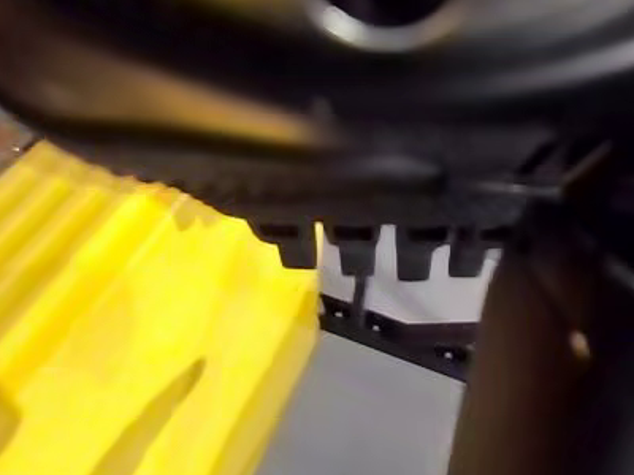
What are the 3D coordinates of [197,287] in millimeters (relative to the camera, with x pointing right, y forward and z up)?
(-62, 262, -27)

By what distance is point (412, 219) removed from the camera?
74 mm

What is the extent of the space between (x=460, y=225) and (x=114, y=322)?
0.167 metres

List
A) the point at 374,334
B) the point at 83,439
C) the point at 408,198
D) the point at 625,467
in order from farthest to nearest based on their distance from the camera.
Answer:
the point at 374,334 → the point at 83,439 → the point at 408,198 → the point at 625,467

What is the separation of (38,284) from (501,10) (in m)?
0.164

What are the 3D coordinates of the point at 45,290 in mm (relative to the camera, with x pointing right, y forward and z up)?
(-86, 167, -18)

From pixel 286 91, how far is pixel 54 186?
0.160 meters

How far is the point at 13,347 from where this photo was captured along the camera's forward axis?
159 mm

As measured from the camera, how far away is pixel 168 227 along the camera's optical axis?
0.726 feet

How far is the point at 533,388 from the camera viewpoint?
0.170 feet

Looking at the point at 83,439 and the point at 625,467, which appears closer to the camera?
the point at 625,467

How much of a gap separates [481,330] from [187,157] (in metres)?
0.046

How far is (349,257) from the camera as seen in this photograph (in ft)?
0.427

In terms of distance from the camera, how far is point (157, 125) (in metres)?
0.057

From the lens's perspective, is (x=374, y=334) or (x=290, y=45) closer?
(x=290, y=45)

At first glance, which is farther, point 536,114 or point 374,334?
point 374,334

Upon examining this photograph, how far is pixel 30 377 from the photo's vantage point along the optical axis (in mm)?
167

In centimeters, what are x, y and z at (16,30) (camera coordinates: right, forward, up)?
(-2.9, 5.5, 1.9)

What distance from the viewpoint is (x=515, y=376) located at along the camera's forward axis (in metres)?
0.055

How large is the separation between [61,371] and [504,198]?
173 millimetres

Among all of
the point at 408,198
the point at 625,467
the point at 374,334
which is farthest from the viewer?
the point at 374,334

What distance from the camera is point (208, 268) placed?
270 mm

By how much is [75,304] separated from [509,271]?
161 millimetres
